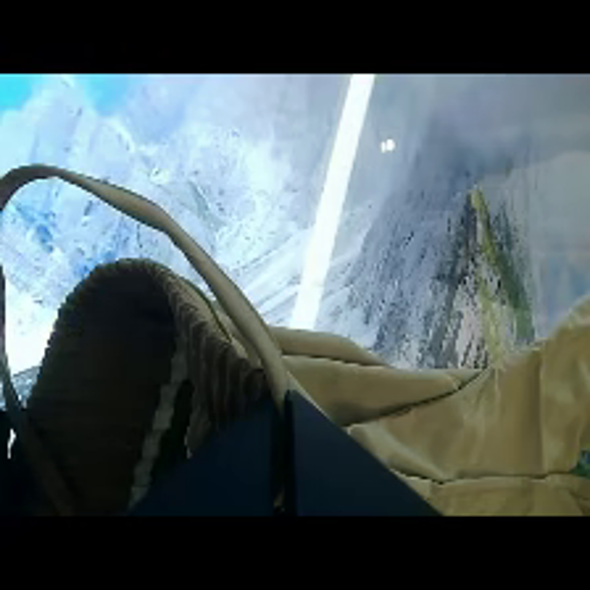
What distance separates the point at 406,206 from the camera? about 0.50 m
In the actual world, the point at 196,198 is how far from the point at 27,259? about 0.11 m
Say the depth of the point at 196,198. about 0.36 m
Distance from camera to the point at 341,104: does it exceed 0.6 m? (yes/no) no
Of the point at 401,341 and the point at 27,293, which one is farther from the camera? the point at 401,341
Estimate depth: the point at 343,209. about 0.45 m
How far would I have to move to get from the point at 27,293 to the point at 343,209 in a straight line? about 0.24 m
